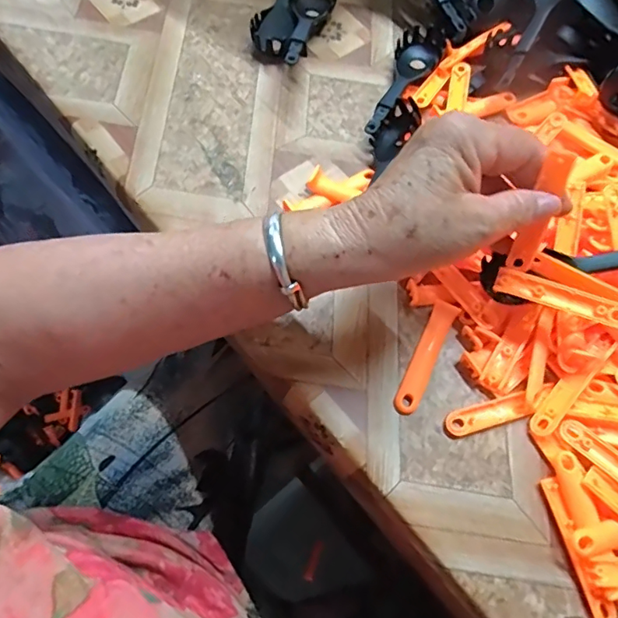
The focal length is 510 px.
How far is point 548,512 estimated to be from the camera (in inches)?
11.62

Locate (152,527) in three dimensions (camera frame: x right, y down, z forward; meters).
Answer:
(-0.127, 0.176, 0.413)

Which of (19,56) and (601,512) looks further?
(19,56)

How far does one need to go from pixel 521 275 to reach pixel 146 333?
219mm

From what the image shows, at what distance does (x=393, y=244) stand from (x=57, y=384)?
210mm

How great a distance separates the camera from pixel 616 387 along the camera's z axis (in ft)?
1.04

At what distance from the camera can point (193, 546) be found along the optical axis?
420 millimetres

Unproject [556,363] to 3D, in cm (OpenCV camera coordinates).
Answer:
(15.6, 3.5, 32.2)

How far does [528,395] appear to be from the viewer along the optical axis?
31.3cm

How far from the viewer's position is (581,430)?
1.006ft

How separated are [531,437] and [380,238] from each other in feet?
0.55

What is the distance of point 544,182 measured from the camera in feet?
0.89

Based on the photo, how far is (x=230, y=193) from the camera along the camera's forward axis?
1.228 ft

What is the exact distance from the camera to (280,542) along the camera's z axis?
994 millimetres

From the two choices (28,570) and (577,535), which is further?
(577,535)

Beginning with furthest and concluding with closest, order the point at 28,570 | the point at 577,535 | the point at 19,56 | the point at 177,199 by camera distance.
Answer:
the point at 19,56, the point at 177,199, the point at 577,535, the point at 28,570

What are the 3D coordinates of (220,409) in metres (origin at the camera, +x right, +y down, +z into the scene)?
(-0.081, 0.093, 0.471)

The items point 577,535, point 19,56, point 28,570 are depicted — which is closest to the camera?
point 28,570

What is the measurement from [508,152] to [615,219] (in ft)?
0.36

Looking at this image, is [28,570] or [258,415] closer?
[28,570]

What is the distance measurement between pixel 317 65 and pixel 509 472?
13.51 inches

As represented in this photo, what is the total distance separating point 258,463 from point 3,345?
11.45 inches

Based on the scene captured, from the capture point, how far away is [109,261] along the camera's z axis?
0.841 feet
